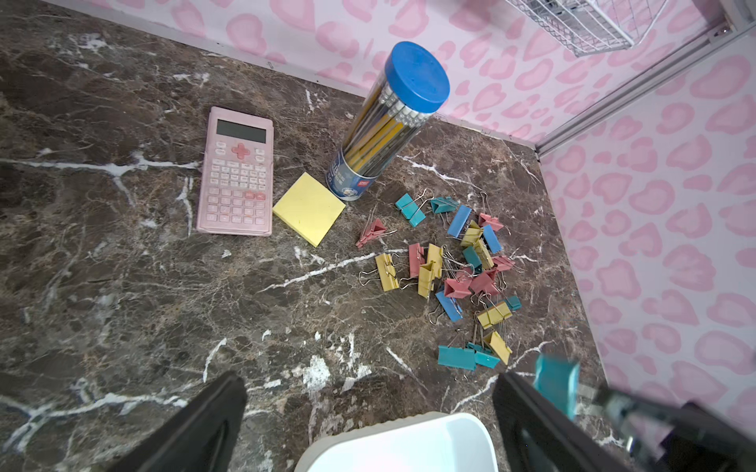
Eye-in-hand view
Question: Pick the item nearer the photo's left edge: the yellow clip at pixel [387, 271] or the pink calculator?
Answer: the pink calculator

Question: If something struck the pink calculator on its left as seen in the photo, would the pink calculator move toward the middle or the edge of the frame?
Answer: the middle

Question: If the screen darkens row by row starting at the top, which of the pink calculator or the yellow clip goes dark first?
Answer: the pink calculator

